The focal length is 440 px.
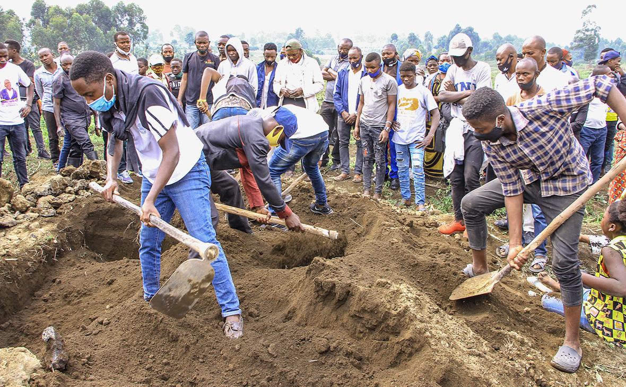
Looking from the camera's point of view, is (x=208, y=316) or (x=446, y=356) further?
(x=208, y=316)

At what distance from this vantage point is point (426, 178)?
7402 millimetres

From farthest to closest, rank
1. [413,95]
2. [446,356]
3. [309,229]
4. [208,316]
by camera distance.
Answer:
[413,95] > [309,229] > [208,316] > [446,356]

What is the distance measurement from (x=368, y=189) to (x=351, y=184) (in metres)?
0.74

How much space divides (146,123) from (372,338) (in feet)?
7.05

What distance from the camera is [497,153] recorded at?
3.18 m

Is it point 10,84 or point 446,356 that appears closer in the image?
point 446,356

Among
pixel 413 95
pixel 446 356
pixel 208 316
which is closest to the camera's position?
pixel 446 356

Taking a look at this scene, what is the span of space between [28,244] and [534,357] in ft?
15.1

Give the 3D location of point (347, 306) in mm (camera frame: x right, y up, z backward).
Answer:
(266, -868, -3395)

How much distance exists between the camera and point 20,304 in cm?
406

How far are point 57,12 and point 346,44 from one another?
30650 mm

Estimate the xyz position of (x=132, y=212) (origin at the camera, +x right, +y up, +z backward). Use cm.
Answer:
(-221, -24, -542)

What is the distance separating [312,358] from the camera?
3.03 m

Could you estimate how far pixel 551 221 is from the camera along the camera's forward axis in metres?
3.16

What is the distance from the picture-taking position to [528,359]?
3.04 meters

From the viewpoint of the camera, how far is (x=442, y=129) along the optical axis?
6551mm

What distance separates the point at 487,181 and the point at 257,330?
300 centimetres

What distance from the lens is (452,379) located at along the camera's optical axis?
9.07 feet

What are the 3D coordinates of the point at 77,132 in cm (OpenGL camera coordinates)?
(-351, 90, -660)

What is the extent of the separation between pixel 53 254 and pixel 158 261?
1818mm

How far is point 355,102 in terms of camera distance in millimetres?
6836

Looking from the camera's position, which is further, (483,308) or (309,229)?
(309,229)
